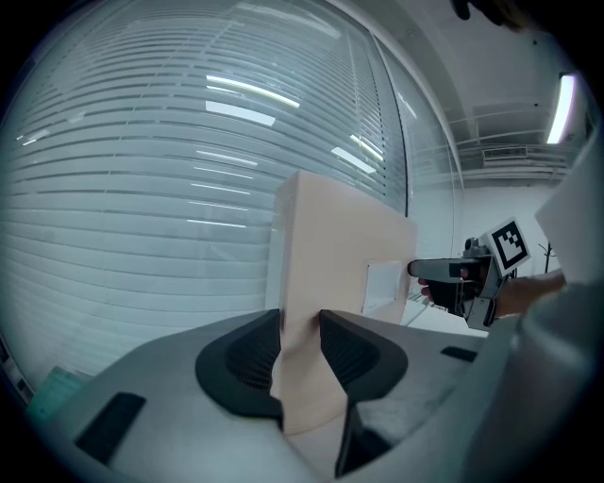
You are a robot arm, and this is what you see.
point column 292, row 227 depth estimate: 101 mm.
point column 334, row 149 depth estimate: 212 mm.
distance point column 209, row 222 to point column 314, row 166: 160 mm.
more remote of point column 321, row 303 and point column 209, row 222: Point column 209, row 222.
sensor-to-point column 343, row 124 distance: 218 mm.
